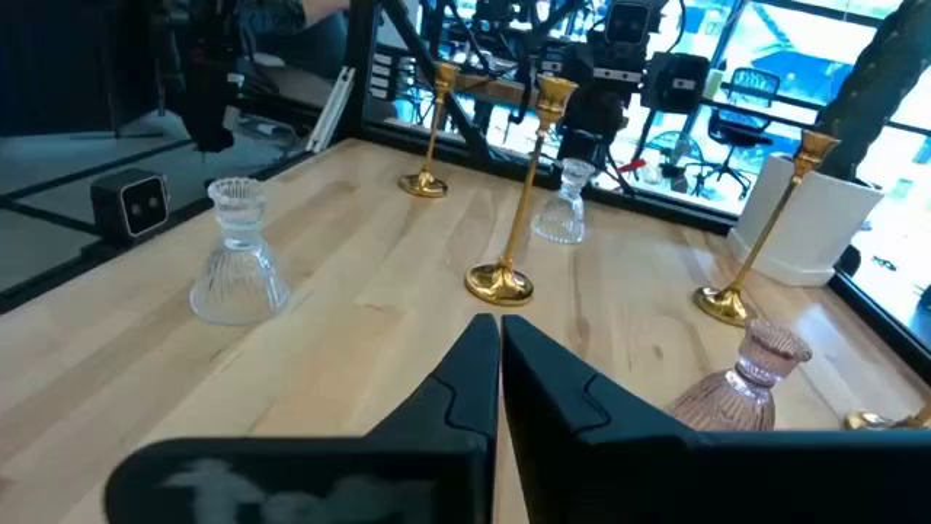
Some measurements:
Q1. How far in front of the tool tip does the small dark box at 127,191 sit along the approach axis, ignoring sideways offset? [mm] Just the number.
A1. 266

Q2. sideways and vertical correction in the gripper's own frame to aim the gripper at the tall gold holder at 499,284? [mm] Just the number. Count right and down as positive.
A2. 22, 121

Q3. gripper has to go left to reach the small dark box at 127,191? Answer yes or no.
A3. Yes

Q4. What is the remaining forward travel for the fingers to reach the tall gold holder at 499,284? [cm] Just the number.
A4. 31.0

